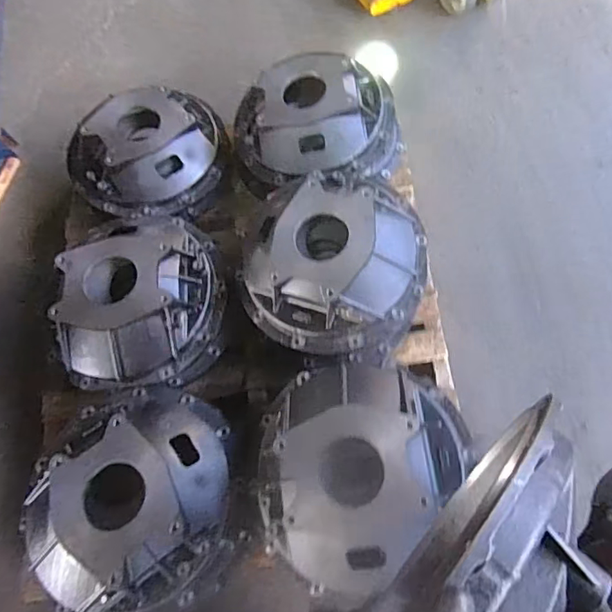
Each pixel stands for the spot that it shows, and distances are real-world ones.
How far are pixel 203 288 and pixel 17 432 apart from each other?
0.887 metres

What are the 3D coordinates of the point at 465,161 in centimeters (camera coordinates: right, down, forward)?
(49.8, -45.1, 155.1)

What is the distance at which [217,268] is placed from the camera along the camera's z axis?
1.249 meters

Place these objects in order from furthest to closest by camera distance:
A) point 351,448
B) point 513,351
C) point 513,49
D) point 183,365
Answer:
point 513,49
point 513,351
point 183,365
point 351,448

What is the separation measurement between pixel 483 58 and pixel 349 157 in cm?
81.4

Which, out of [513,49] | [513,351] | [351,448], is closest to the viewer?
[351,448]

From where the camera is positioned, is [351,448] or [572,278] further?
[572,278]

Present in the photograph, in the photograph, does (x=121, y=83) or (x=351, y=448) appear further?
(x=121, y=83)

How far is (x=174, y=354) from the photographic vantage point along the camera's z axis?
1.166 meters

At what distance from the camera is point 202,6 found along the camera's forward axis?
195.0 cm

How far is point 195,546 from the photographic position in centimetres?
100.3

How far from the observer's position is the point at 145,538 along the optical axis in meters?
0.986

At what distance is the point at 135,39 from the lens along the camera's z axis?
1.930 m

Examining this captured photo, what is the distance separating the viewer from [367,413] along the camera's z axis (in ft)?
3.133

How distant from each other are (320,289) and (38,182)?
4.115ft

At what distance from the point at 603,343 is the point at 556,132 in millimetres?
692

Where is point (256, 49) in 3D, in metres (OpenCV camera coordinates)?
(-0.181, -0.940, 1.839)

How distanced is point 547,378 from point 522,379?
62 millimetres

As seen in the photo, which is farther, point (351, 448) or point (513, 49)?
point (513, 49)

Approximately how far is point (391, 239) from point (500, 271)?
0.519 metres

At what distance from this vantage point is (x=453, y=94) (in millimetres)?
1658

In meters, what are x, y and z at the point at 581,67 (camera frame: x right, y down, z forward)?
(0.953, -0.823, 1.678)

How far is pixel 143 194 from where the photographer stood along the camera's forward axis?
1393mm
